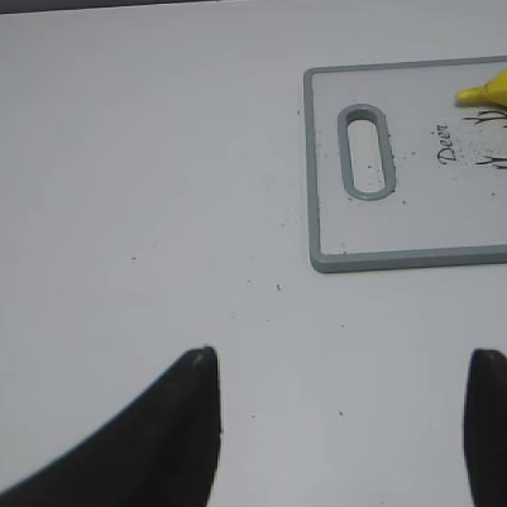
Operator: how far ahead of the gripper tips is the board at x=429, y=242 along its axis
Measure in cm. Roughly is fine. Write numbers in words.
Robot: twenty-nine centimetres
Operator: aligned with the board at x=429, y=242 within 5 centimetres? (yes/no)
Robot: no
